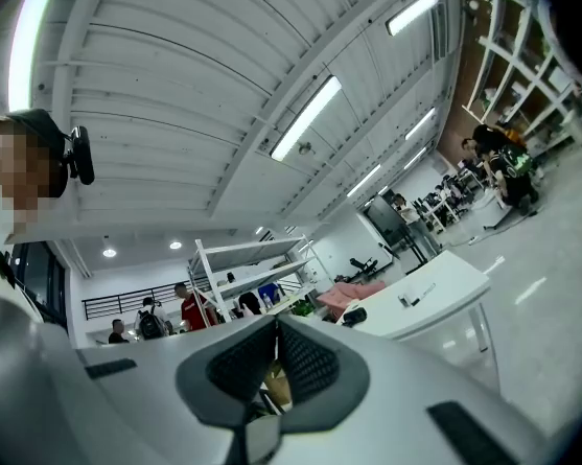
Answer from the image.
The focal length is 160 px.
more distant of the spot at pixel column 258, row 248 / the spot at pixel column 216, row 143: spot at pixel column 258, row 248
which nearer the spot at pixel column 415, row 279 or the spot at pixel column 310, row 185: spot at pixel column 415, row 279
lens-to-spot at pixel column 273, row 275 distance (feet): 6.7
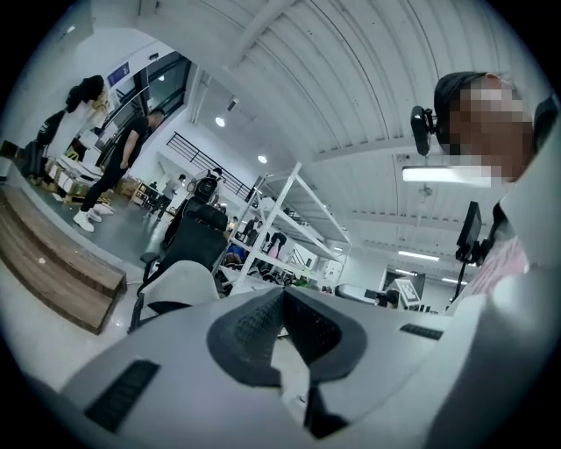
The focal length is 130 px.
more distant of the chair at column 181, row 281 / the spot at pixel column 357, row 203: spot at pixel column 357, row 203
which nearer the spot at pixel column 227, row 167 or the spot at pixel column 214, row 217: spot at pixel column 214, row 217
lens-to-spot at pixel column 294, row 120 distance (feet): 5.5
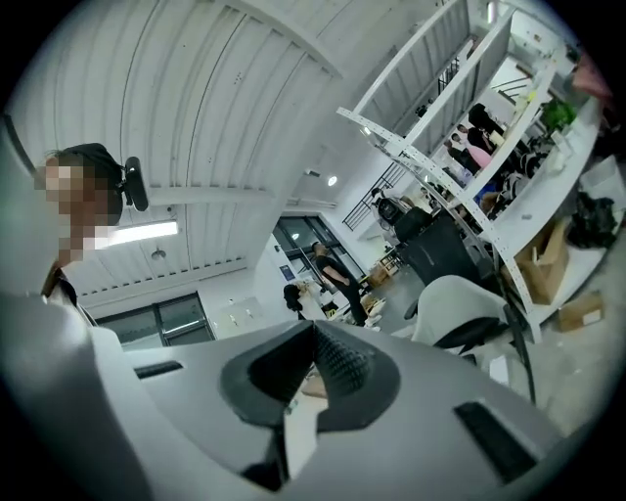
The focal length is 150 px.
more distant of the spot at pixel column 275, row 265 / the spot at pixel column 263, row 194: spot at pixel column 275, row 265
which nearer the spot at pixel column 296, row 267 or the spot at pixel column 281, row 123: spot at pixel column 281, row 123
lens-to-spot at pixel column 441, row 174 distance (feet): 1.8
